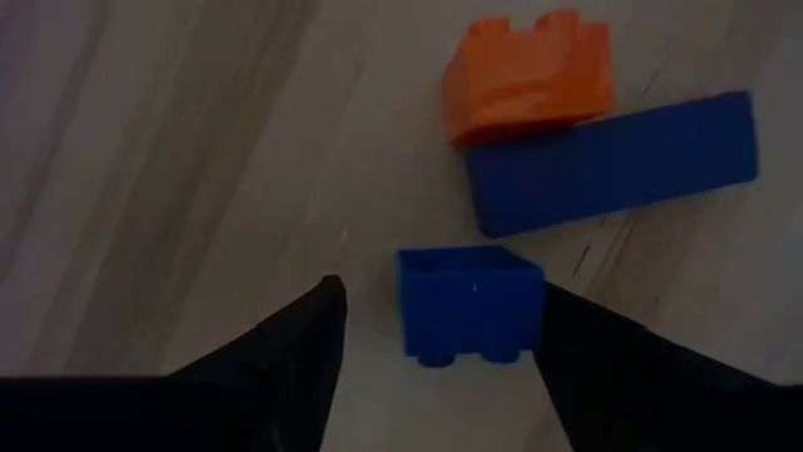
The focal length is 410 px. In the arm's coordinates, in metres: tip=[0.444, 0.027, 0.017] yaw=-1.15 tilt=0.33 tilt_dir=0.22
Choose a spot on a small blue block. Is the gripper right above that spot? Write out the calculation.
Small blue block: pixel (471, 308)
Where the gripper would land: (441, 300)
Gap right in the picture ≈ 0.002 m
Gap up in the picture ≈ 0.002 m
Picture right, in the arm's axes = (cos(yaw), sin(yaw)) = (cos(-1.15), sin(-1.15)) = (0.408, -0.913)
Picture up, in the arm's axes = (-sin(yaw), cos(yaw)) = (0.913, 0.408)
Move = gap right * picture right + gap up * picture up = 0.002 * (0.408, -0.913) + 0.002 * (0.913, 0.408) = (0.003, -0.001) m
Target = tip + move = (0.444, 0.027) + (0.003, -0.001) = (0.447, 0.026) m
Length of the move = sqrt(0.003^2 + (-0.001)^2) = 0.003 m
Lined up (within 0.02 m)? 0.003 < 0.02, so yes
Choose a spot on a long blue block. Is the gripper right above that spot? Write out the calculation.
Long blue block: pixel (615, 165)
Where the gripper would land: (441, 300)
Gap right in the picture ≈ 0.045 m
Gap up in the picture ≈ 0.036 m
Picture right, in the arm's axes = (cos(yaw), sin(yaw)) = (cos(-1.15), sin(-1.15)) = (0.408, -0.913)
Picture up, in the arm's axes = (-sin(yaw), cos(yaw)) = (0.913, 0.408)
Move = gap right * picture right + gap up * picture up = 0.045 * (0.408, -0.913) + 0.036 * (0.913, 0.408) = (0.051, -0.026) m
Target = tip + move = (0.444, 0.027) + (0.051, -0.026) = (0.495, 0.001) m
Length of the move = sqrt(0.051^2 + (-0.026)^2) = 0.057 m
Lined up (within 0.02 m)? 0.057 >= 0.02, so no
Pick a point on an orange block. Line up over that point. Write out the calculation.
Orange block: pixel (527, 75)
Where the gripper would land: (441, 300)
Gap right in the picture ≈ 0.015 m
Gap up in the picture ≈ 0.053 m
Picture right, in the arm's axes = (cos(yaw), sin(yaw)) = (cos(-1.15), sin(-1.15)) = (0.408, -0.913)
Picture up, in the arm's axes = (-sin(yaw), cos(yaw)) = (0.913, 0.408)
Move = gap right * picture right + gap up * picture up = 0.015 * (0.408, -0.913) + 0.053 * (0.913, 0.408) = (0.055, 0.008) m
Target = tip + move = (0.444, 0.027) + (0.055, 0.008) = (0.499, 0.035) m
Length of the move = sqrt(0.055^2 + 0.008^2) = 0.056 m
Lined up already (within 0.02 m)? 0.056 >= 0.02, so no
